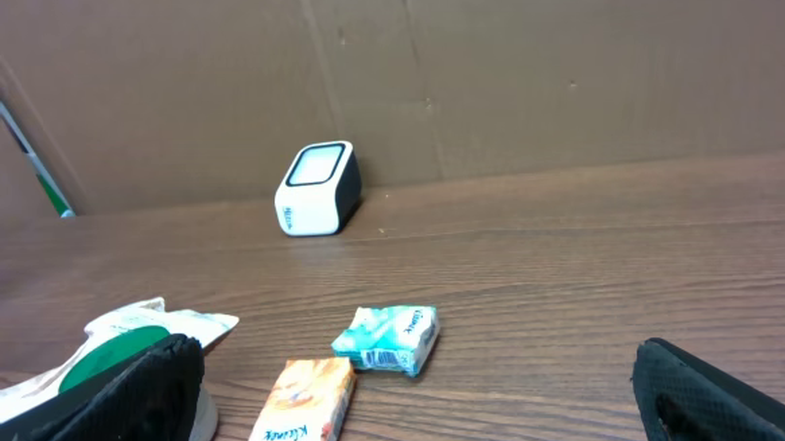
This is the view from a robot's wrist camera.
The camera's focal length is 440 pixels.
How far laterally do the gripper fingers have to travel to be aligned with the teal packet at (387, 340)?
To be in line with the teal packet at (387, 340), the fingertips should slide 3.1 cm to the left.
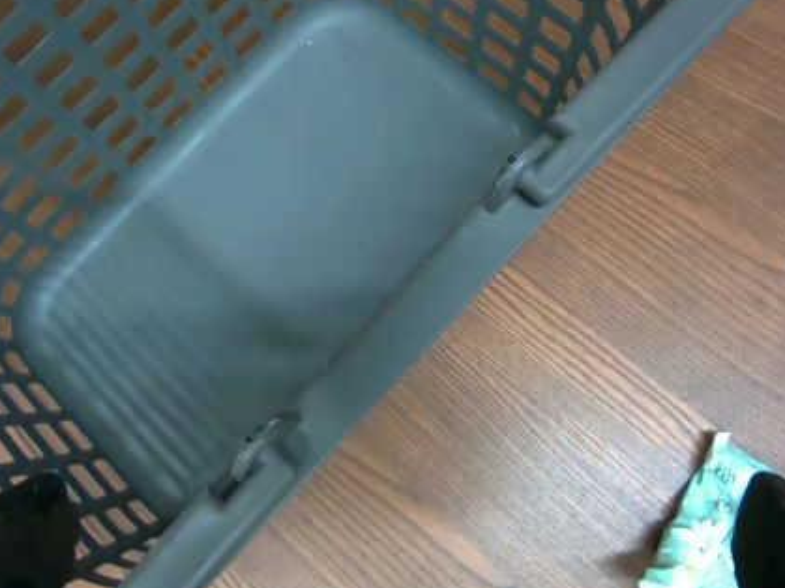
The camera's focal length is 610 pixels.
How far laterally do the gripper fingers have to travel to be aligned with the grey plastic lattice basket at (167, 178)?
To be in line with the grey plastic lattice basket at (167, 178), the fingertips should slide 15.5 cm to the left.
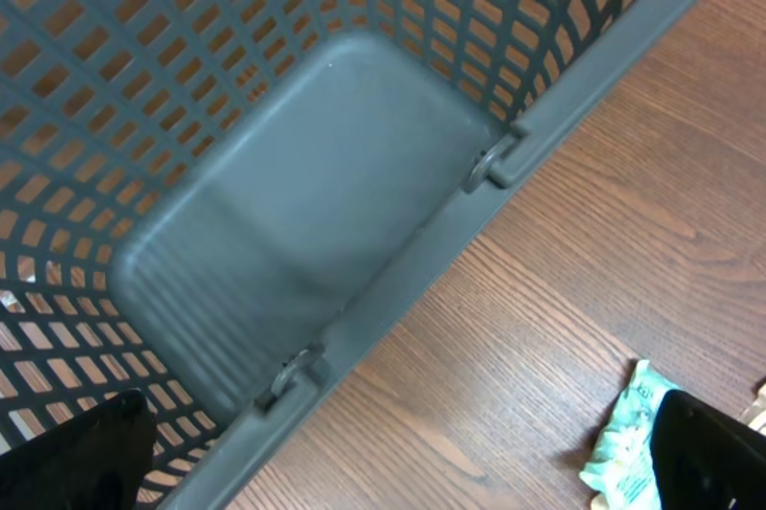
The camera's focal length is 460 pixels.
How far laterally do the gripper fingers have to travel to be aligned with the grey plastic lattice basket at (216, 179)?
To be in line with the grey plastic lattice basket at (216, 179), the fingertips should slide 16.1 cm to the left.
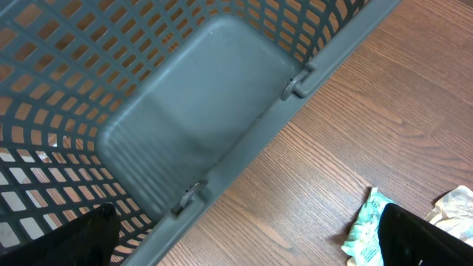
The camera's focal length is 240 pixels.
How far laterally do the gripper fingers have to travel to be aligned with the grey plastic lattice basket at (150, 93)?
To be in line with the grey plastic lattice basket at (150, 93), the fingertips should slide 16.3 cm to the left.
